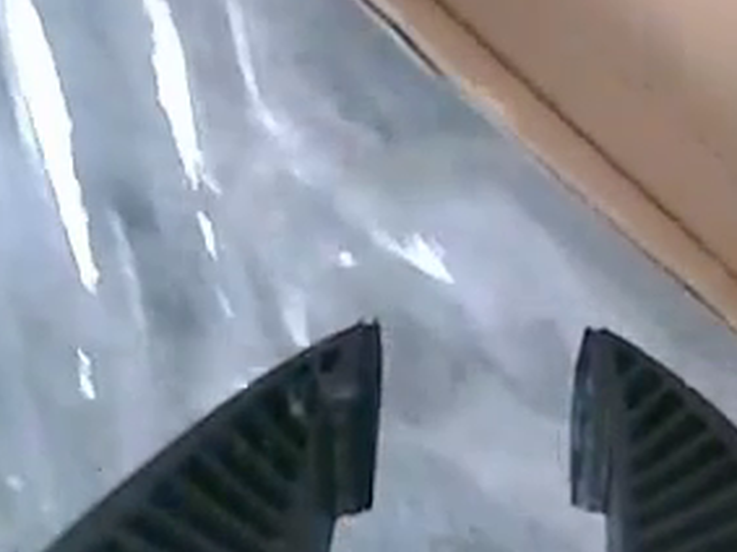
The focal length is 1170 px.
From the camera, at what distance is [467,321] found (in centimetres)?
18.7

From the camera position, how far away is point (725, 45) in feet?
0.57

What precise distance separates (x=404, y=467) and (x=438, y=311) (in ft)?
0.09

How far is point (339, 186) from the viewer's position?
181 mm

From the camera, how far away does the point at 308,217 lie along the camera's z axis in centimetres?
18.3

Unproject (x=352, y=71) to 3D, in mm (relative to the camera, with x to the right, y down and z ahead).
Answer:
(-2, -31, 176)

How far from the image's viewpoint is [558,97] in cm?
17.8

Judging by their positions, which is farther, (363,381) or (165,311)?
(165,311)

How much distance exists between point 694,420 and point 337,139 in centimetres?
8.2

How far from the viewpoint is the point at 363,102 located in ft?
0.58

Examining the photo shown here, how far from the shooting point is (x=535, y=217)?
182 mm

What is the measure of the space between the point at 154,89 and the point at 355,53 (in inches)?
1.19

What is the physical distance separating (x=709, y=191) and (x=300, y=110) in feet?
0.21

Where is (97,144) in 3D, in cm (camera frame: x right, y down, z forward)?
(-4.0, -2.0, 18.0)

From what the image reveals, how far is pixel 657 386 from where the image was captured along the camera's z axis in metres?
0.12

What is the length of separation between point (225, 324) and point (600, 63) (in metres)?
0.07

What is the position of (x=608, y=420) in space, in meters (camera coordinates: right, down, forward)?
(0.024, 0.015, 0.119)

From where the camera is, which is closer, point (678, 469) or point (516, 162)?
point (678, 469)

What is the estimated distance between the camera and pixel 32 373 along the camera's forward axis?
0.19 meters

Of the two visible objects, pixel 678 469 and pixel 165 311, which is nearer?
pixel 678 469

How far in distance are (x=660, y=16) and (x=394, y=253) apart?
0.06 metres
